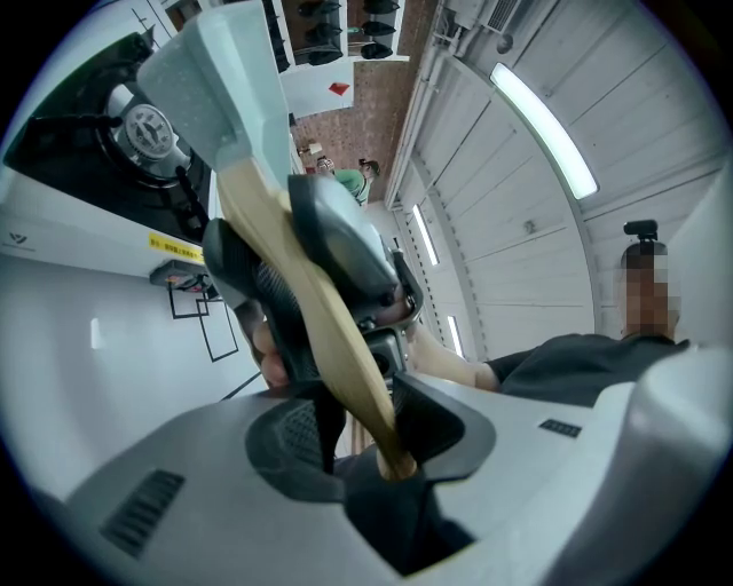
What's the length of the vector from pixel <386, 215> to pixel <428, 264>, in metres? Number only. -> 1.430
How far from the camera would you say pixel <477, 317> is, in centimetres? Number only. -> 247.4
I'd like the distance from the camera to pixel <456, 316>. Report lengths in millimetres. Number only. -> 3003
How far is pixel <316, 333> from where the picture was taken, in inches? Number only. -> 2.6
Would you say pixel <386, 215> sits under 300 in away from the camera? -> Yep
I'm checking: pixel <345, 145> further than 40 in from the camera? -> Yep
